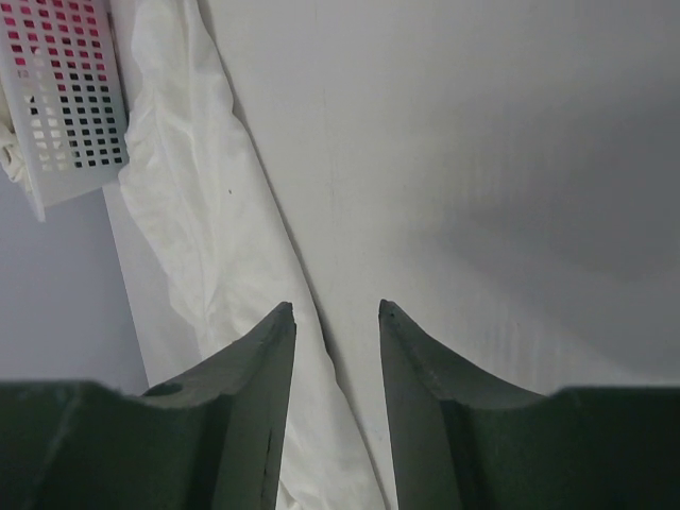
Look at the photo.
the surface at x=621, y=289 distance from lens: 0.12 metres
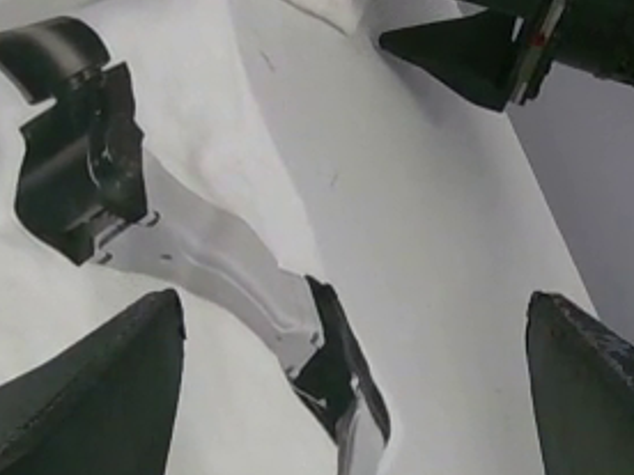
the surface at x=145, y=170 distance from lens: 0.33 metres
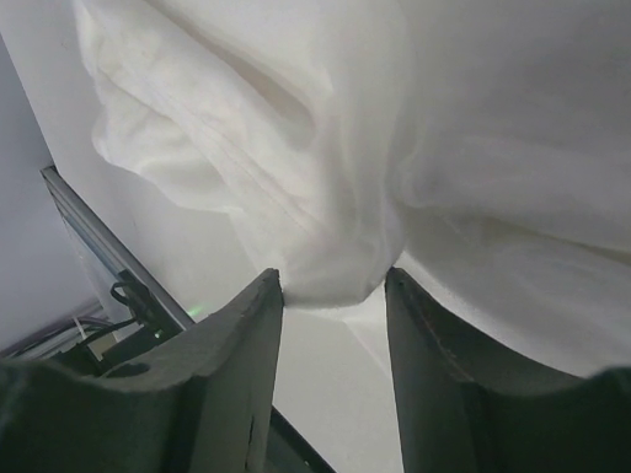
the surface at x=167, y=286 distance from lens: 0.45 metres
